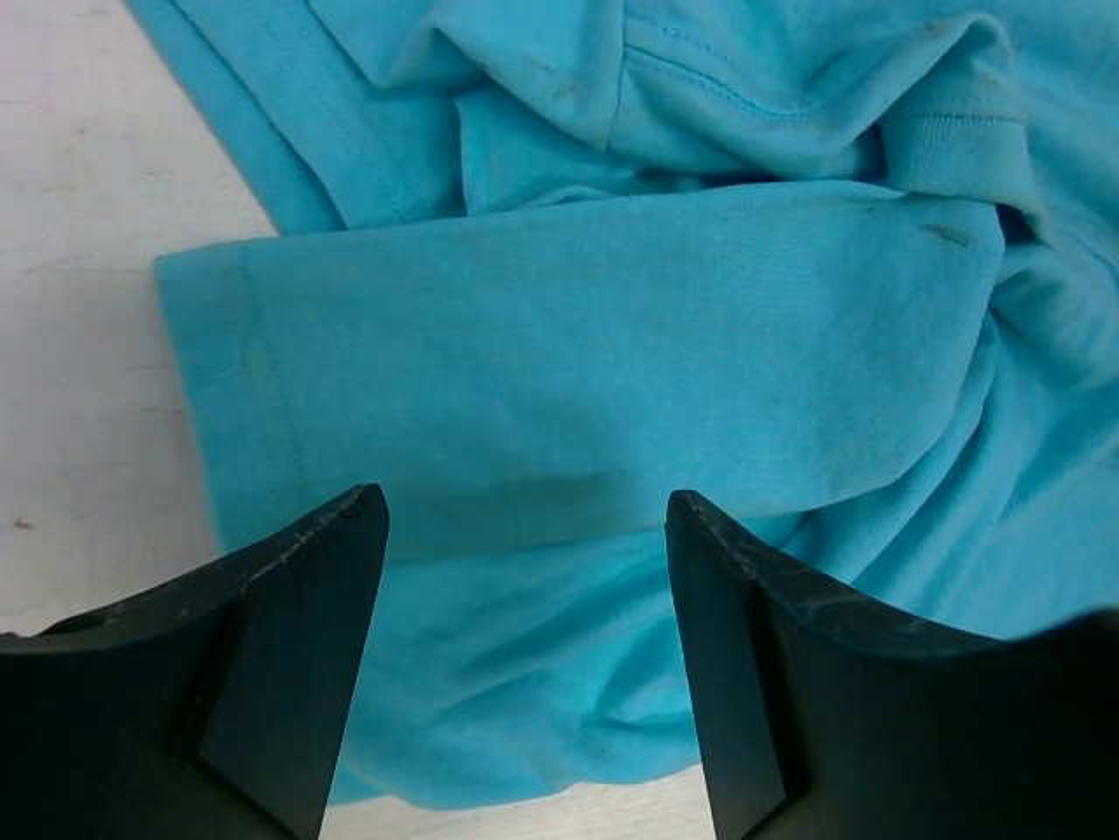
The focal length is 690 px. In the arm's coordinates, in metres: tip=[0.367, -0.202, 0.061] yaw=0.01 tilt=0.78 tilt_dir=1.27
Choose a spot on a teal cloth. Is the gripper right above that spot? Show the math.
Teal cloth: at (775, 258)
Spot straight below the gripper: (500, 482)
Error right in the image ≈ 0.063 m
Error up in the image ≈ 0.053 m
Image right, in the arm's axes = (cos(yaw), sin(yaw)) = (cos(0.01), sin(0.01)) = (1.000, 0.010)
Image up, in the arm's axes = (-sin(yaw), cos(yaw)) = (-0.010, 1.000)
Move = error right * image right + error up * image up = 0.063 * (1.000, 0.010) + 0.053 * (-0.010, 1.000) = (0.062, 0.054) m
New position = tip + move = (0.367, -0.202) + (0.062, 0.054) = (0.429, -0.148) m
Length of the move = sqrt(0.062^2 + 0.054^2) = 0.082 m
Lined up (within 0.02 m)? 0.082 >= 0.02, so no
